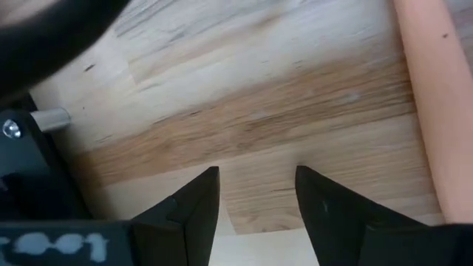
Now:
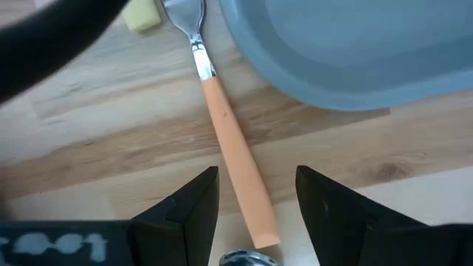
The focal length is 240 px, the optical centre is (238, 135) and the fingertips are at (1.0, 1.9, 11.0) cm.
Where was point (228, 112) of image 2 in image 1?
[451, 32]
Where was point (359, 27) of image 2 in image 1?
out of view
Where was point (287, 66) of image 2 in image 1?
out of view
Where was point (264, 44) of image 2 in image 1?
out of view
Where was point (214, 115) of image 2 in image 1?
[419, 41]
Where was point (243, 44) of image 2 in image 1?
out of view
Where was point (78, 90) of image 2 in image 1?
[182, 36]
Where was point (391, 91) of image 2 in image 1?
out of view
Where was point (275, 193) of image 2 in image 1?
out of view
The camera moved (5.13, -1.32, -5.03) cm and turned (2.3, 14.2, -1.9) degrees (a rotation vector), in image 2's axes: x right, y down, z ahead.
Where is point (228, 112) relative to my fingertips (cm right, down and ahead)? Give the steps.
Match in image 1: (451, 32)
Lens distortion: small
With the camera's turn undone = (451, 32) rotated by (-2.3, -14.2, 1.9) degrees = (363, 63)
Disparity in x = 363 − 228 = 135 px
Pixels from centre = 363 − 238 = 125 px
Depth = (focal length × move right − pixels from centre × move ahead) ÷ disparity = (240 × 5.13 − 125 × (-5.03)) ÷ 135 = (1231.2 − (-628.75)) ÷ 135 = 1859.95 ÷ 135 = 13.8 cm
Right of the camera = (x − centre x) × depth ÷ focal length = (228 − 238) × 13.8 ÷ 240 = -0.6 cm
Down from the camera = (y − centre y) × depth ÷ focal length = (112 − 135) × 13.8 ÷ 240 = -1.3 cm
Offset = (right, down, depth) − fingertips = (-0.6, -1.3, 13.8) − (1.0, 1.9, 11.0) = (-1.6, -3.2, 2.8) cm
Would the fingertips close on that exact spot? no
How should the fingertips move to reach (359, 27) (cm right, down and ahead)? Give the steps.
Match in image 1: out of view, so can't triangulate
Depth ≈ 12.9 cm
Right of the camera = (x − centre x) × depth ÷ focal length = (359 − 238) × 12.9 ÷ 240 = 6.5 cm
Down from the camera = (y − centre y) × depth ÷ focal length = (27 − 135) × 12.9 ÷ 240 = -5.8 cm
Offset = (right, down, depth) − fingertips = (6.5, -5.8, 12.9) − (1.0, 1.9, 11.0) = (5.5, -7.7, 1.9) cm
Would the fingertips close on that exact spot? no
